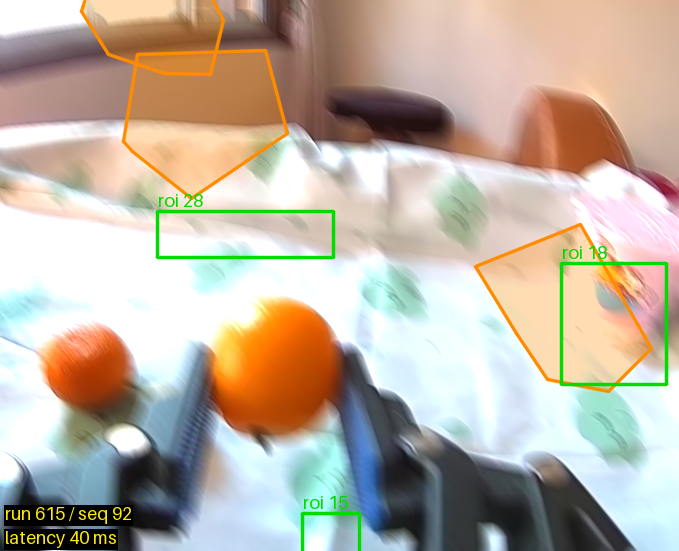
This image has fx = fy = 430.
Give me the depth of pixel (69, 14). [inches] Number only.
42.6
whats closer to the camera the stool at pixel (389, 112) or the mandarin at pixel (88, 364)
mandarin
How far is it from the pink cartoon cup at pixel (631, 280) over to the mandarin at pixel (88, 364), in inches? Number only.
12.5
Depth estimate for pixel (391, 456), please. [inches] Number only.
3.1
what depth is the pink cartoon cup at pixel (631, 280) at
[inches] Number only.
9.3
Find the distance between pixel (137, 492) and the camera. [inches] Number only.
2.6
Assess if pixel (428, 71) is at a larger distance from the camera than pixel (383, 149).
yes
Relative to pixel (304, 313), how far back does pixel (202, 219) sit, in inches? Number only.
9.8
